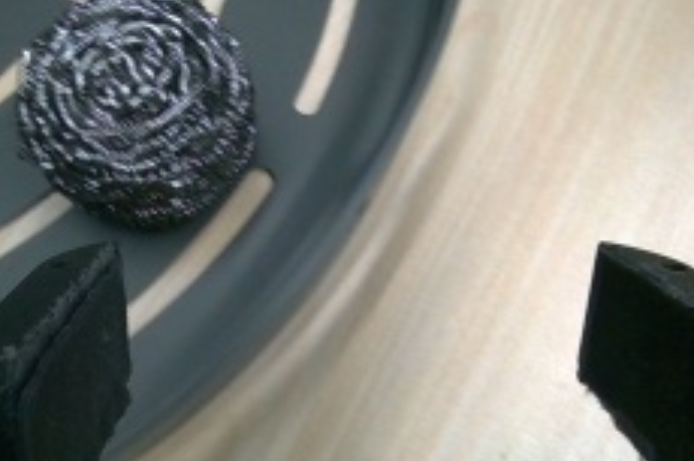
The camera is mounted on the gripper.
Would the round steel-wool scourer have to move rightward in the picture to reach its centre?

yes

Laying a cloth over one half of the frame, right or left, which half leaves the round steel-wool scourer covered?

left

